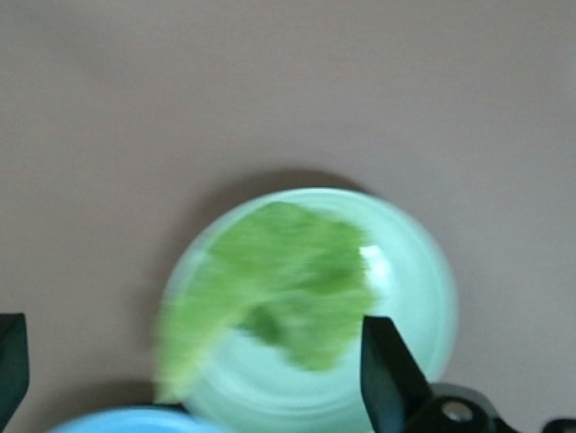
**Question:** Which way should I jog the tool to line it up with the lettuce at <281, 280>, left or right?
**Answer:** Right.

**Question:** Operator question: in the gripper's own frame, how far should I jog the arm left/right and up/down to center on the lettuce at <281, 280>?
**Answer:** Right by 4.4 centimeters, down by 5.5 centimeters.

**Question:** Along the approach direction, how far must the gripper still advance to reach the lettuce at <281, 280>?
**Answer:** 21.2 centimeters.

